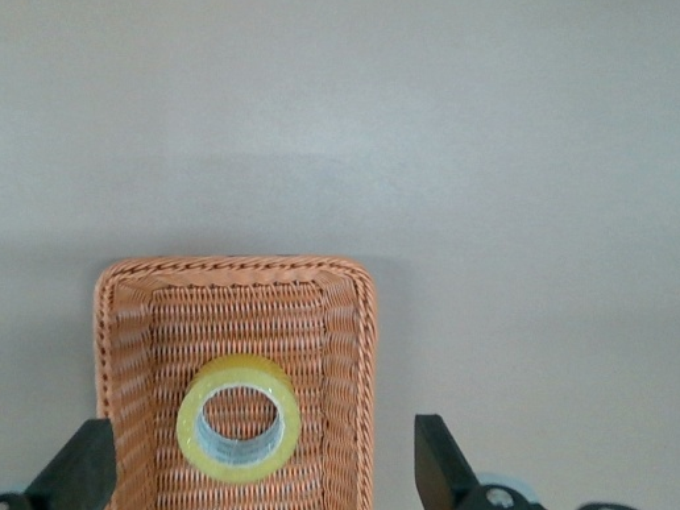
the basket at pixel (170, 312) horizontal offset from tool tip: Left 110 millimeters
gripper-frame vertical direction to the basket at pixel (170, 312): Down
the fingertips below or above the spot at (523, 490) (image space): Above
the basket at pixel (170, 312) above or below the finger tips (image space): Above
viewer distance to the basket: 493 millimeters
